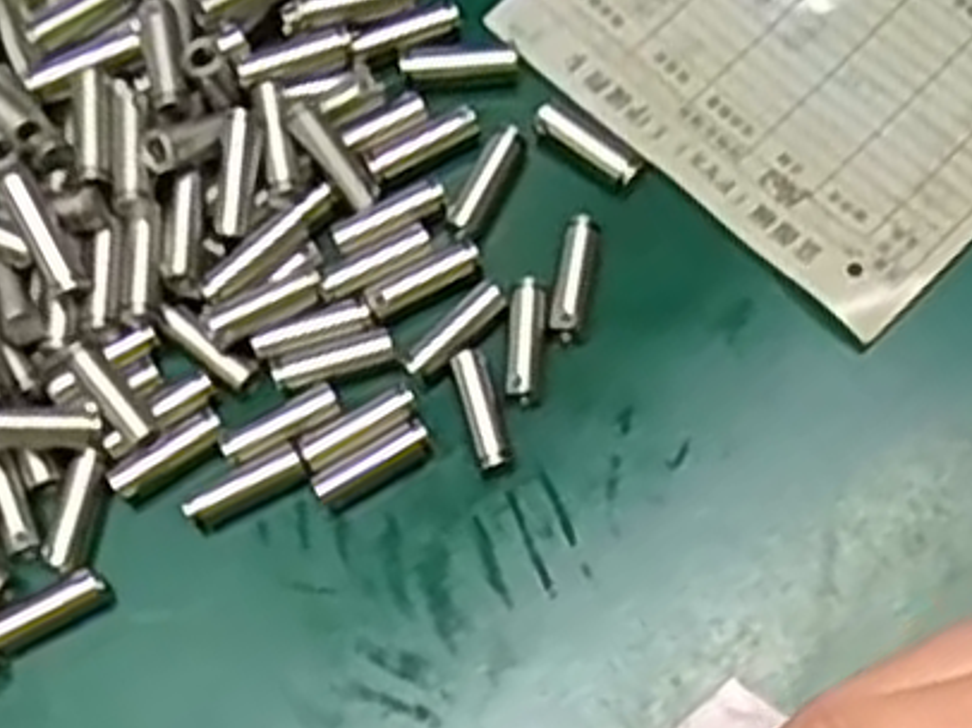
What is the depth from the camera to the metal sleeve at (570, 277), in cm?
30.4
